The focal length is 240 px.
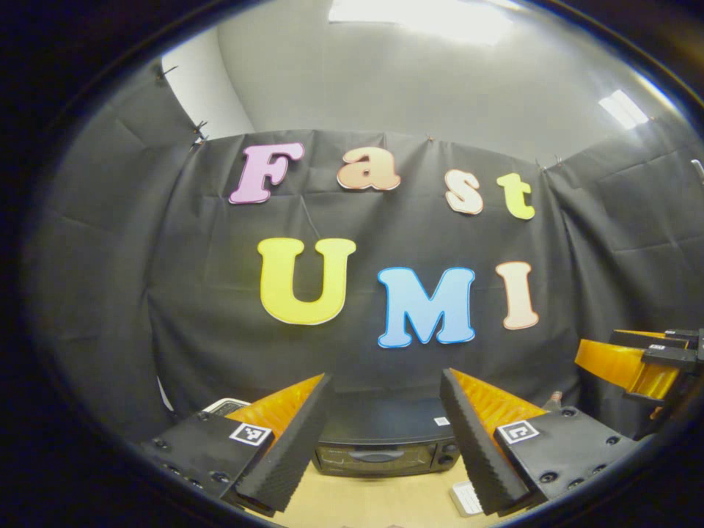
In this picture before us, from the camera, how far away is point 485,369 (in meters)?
0.718

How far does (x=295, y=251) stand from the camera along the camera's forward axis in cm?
83.5

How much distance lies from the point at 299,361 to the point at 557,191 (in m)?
1.509

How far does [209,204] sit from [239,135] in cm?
44.3

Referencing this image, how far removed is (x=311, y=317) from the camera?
2.582 ft

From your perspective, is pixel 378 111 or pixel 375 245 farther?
pixel 378 111

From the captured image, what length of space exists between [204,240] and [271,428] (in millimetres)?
964

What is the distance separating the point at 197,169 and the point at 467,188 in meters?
1.281

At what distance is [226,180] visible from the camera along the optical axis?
878 millimetres

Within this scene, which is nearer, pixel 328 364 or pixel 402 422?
pixel 402 422

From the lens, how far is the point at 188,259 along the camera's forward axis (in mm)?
797

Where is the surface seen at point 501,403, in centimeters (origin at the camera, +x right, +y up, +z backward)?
(7.0, -7.8, -7.7)

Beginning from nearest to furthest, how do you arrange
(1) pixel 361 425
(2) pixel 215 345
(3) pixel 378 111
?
(1) pixel 361 425
(2) pixel 215 345
(3) pixel 378 111

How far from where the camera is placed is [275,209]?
0.866 m

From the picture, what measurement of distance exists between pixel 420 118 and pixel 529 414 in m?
2.371

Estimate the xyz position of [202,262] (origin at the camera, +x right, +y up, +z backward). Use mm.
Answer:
(-606, 12, -802)

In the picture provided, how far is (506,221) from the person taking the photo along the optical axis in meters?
0.864

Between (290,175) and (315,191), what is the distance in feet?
0.489

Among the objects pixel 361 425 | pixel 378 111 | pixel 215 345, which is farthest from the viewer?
pixel 378 111

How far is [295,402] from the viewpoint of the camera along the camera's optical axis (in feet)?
0.328

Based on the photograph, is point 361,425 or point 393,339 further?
point 393,339

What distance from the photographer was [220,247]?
82.4 centimetres

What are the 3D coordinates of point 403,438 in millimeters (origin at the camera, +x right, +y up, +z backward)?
(88, -403, -340)
